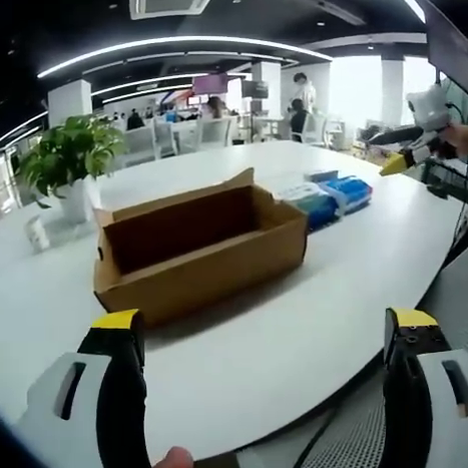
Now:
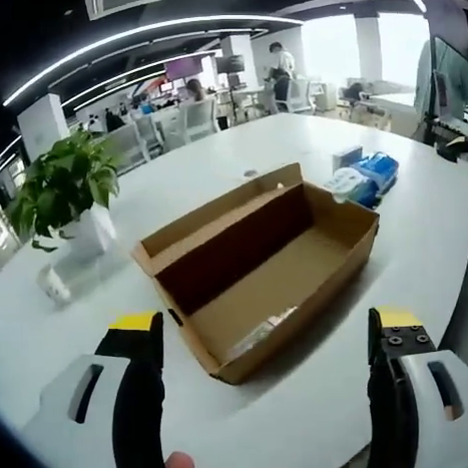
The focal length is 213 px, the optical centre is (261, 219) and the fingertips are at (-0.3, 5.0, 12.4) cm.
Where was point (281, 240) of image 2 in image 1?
[223, 233]
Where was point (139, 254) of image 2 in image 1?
[104, 215]
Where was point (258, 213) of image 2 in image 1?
[200, 201]
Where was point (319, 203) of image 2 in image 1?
[264, 207]
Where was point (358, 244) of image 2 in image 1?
[271, 230]
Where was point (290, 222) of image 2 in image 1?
[233, 220]
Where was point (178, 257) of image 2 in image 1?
[126, 218]
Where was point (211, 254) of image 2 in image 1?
[156, 226]
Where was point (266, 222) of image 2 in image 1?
[208, 212]
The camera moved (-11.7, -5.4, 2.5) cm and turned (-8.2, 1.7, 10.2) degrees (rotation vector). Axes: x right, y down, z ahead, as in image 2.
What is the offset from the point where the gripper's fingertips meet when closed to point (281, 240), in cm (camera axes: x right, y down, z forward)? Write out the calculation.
Match in image 1: (223, 233)
Lens distortion: small
Without the rotation = (223, 233) rotated by (8.2, -1.7, -10.2) degrees = (217, 210)
Parallax in x = 217 - 281 = -64 px
Pixels from centre = 217 - 261 = -44 px
Depth = (focal length · move right - pixels from centre · move ahead) / parallax = (213 · (-11.7) - (-44) · 2.5) / (-64) = (-2492.1 - (-110)) / (-64) = -2382.1 / (-64) = 37.2 cm
Right of the camera = (x - centre x) · depth / focal length = (281 - 261) · 37.2 / 213 = 3.5 cm
Down from the camera = (y - centre y) · depth / focal length = (240 - 219) · 37.2 / 213 = 3.7 cm
Offset = (right, down, depth) - fingertips = (3.5, 3.7, 37.2) - (-0.3, 5.0, 12.4) = (3.8, -1.3, 24.8) cm
Is that point where the fingertips would close? no
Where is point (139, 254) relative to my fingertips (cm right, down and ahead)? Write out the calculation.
Match in image 1: (104, 215)
Lens distortion: too large to triangulate
Depth by eye ≈ 30.3 cm
Right of the camera ≈ -19.9 cm
Down from the camera ≈ 5.7 cm
Offset = (right, down, depth) - fingertips = (-19.9, 5.7, 30.3) - (-0.3, 5.0, 12.4) = (-19.6, 0.7, 17.9) cm
Is that point where the fingertips would close? no
